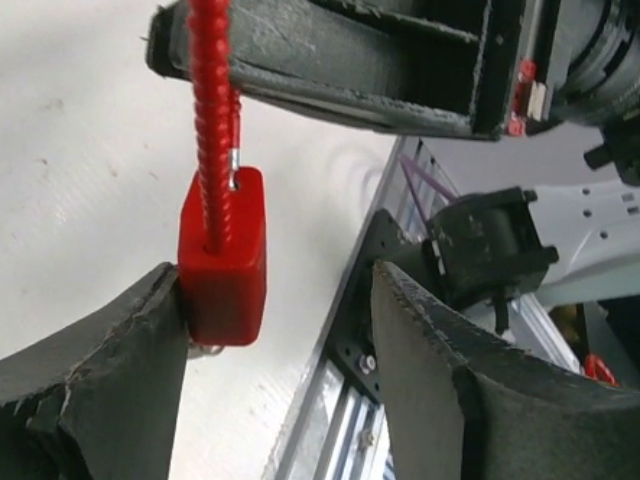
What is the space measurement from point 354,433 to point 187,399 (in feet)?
0.50

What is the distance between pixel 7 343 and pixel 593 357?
970 millimetres

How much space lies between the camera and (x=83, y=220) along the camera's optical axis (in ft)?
0.97

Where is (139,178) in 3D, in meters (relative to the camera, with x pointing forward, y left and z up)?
(0.338, 0.111, 0.038)

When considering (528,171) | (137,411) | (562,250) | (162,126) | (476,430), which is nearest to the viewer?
(476,430)

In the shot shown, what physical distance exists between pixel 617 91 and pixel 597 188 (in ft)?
0.75

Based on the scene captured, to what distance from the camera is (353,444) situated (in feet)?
1.35

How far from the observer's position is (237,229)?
0.12 meters

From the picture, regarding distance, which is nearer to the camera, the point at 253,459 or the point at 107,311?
the point at 107,311

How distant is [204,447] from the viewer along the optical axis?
12.13 inches

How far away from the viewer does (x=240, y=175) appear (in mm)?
129

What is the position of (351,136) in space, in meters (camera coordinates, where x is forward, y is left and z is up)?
(0.588, -0.032, 0.108)

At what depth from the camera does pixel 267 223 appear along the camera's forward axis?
425mm

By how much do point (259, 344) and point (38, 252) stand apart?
0.15 metres

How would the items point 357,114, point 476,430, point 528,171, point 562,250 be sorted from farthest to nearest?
point 528,171 > point 562,250 > point 357,114 > point 476,430

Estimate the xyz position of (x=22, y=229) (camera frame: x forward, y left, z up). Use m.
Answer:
(0.267, 0.146, 0.005)

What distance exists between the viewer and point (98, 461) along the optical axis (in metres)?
0.08

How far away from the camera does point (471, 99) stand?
0.15 metres

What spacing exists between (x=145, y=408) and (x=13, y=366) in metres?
0.03

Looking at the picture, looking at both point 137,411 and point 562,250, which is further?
point 562,250

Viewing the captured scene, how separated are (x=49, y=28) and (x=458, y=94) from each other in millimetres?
279

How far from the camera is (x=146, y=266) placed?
32.0 cm

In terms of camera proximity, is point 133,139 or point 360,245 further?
point 360,245
